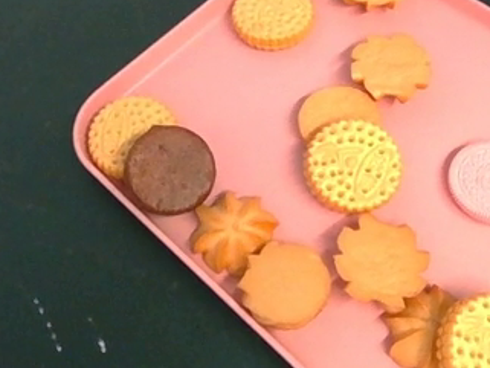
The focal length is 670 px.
Q: Suppose the photo fades out column by column, beginning on the left. Is the orange cookie at [388, 58] gone before the middle of the picture?
A: no
Q: Would the left-right distance between the dark brown cookie at [168, 158] and the orange cookie at [388, 58] start shrinking if the dark brown cookie at [168, 158] rolled toward the right of the picture?
A: yes
Q: Panning which way, left or right, would be sensible if you want the dark brown cookie at [168, 158] centred in the shot?
A: left
